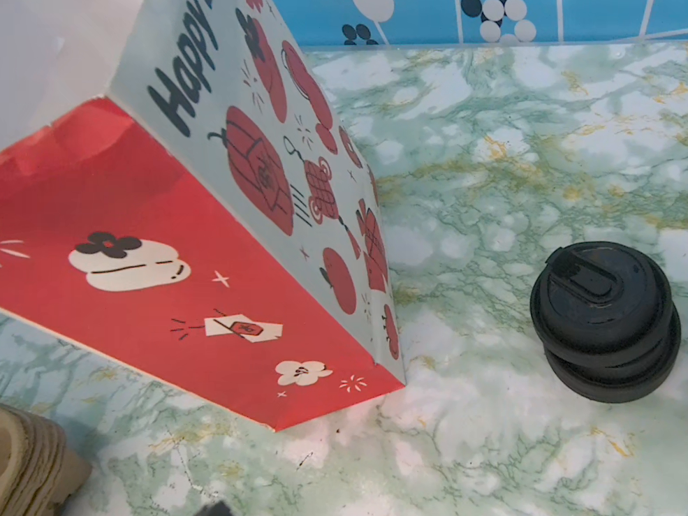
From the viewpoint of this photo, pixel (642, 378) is 25.5cm away.
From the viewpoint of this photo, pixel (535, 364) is 30.7cm away.
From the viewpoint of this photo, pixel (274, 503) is 35.1cm away.
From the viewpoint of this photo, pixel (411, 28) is 57.0cm away.
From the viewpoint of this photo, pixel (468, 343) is 33.8cm away.
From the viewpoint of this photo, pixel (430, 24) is 55.1cm away.
